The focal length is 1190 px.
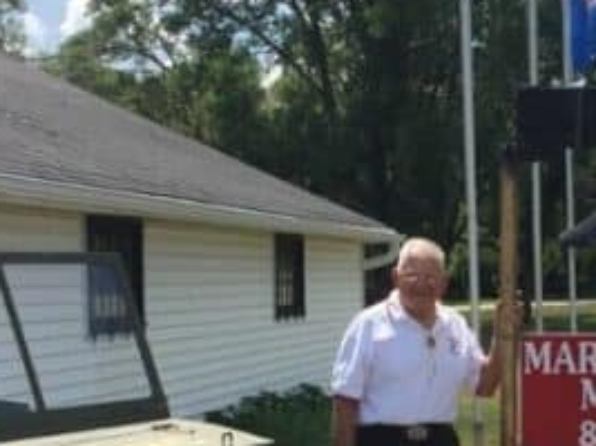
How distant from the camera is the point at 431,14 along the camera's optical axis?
29812 mm

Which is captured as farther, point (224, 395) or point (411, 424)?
point (224, 395)

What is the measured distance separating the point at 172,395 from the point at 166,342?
21.0 inches

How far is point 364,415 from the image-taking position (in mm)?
4754

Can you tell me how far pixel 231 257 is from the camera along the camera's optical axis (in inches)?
514

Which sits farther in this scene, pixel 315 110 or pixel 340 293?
pixel 315 110

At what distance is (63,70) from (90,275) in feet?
110

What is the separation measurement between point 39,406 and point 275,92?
29.4 metres

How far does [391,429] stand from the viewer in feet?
15.5

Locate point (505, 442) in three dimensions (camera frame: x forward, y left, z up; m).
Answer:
(4.79, -0.85, -0.90)

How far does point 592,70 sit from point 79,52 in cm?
1534

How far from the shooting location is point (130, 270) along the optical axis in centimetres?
1078

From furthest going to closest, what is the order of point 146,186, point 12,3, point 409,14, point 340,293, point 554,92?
point 12,3
point 409,14
point 340,293
point 146,186
point 554,92

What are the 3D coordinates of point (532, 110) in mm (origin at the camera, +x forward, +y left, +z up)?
(4745, -938, 452)

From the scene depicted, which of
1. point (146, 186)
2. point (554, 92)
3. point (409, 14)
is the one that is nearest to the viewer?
point (554, 92)

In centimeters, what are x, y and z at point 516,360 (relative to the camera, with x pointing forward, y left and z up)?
(473, -88, -55)

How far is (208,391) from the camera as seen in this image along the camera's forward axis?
40.5 feet

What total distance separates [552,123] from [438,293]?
2.69 feet

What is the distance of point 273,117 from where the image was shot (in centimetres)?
3115

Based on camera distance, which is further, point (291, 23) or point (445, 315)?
point (291, 23)

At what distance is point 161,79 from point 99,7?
3.05 m

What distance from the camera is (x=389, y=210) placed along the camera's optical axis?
100ft

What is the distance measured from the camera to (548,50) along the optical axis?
3014 cm
